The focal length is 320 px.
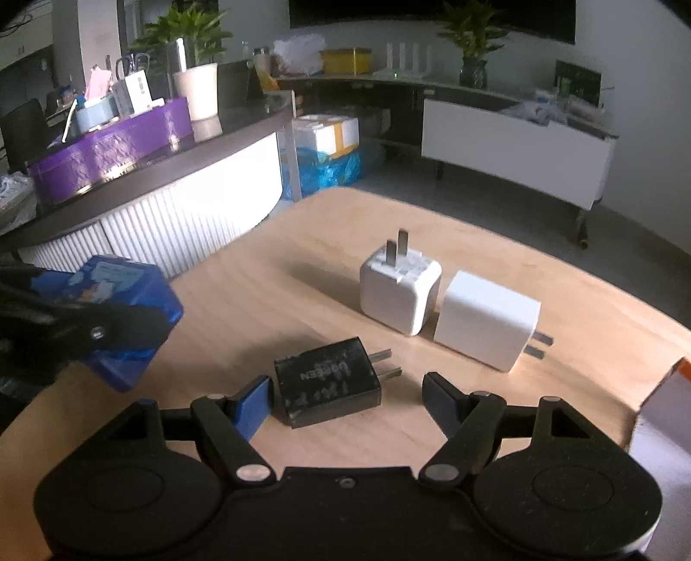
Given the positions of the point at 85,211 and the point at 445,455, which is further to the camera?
the point at 85,211

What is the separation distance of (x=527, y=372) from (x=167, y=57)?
2.446 ft

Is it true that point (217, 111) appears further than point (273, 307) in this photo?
Yes

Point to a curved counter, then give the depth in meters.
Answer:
(182, 173), 0.337 meters

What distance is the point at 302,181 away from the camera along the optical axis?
106.8cm

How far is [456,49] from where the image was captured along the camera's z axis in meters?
0.930

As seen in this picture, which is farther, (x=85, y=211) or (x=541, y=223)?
(x=541, y=223)

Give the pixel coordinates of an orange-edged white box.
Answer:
(665, 406)

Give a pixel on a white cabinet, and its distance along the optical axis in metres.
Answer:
[514, 151], 0.764 metres

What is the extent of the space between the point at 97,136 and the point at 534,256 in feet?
1.528

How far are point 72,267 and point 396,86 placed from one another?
1.191 meters

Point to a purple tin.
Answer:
[112, 147]

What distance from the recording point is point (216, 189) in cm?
44.8

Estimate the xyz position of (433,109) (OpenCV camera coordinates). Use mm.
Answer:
(258, -585, 822)

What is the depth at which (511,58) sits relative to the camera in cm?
84.3

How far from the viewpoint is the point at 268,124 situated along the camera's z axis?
0.427m

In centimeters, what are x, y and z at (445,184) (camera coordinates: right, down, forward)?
(38.4, -47.2, 116.8)

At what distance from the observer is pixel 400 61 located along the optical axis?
3.532 ft

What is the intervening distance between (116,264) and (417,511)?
0.547ft

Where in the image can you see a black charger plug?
(328, 386)

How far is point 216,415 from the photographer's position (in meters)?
0.079

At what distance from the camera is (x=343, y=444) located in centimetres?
13.6
